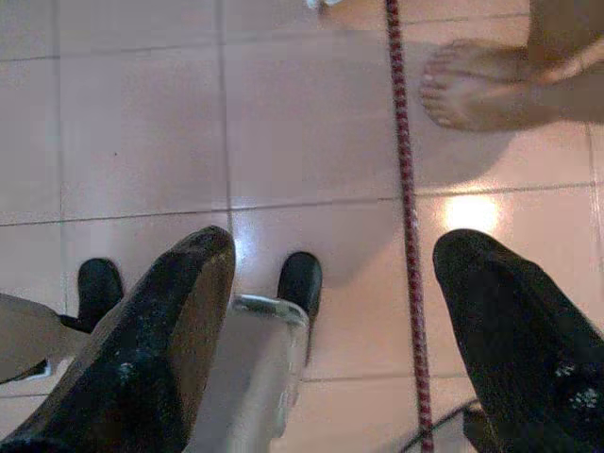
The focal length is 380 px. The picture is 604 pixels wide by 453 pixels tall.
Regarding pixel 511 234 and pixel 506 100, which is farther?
pixel 511 234

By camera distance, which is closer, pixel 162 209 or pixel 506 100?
pixel 506 100

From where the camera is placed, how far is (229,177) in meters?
0.655

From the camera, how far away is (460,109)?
601 mm

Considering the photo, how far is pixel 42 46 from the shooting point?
66.4 cm

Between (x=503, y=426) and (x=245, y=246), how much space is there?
1.960ft

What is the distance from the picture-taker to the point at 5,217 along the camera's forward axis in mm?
658

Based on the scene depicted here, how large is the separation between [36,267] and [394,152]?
2.138 feet

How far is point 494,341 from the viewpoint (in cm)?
7.3

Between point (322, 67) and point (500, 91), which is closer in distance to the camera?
point (500, 91)

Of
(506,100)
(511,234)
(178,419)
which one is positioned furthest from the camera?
(511,234)

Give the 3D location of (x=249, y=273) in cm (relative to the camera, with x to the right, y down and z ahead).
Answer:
(-8.9, 8.7, 65.2)

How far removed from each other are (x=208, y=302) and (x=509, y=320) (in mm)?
58

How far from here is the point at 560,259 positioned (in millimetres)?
644

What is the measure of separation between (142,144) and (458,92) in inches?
20.96

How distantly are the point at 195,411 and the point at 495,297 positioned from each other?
6.2 cm

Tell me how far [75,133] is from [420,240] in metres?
0.624

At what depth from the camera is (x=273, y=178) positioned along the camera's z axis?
2.145ft

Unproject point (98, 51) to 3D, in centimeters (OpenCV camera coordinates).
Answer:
(-35.7, -30.1, 66.2)

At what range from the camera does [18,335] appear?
38.1 centimetres

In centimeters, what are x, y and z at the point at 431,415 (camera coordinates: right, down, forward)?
(21.7, 32.1, 62.7)

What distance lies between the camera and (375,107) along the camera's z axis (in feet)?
2.146

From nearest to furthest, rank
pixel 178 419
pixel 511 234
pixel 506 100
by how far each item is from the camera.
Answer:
1. pixel 178 419
2. pixel 506 100
3. pixel 511 234
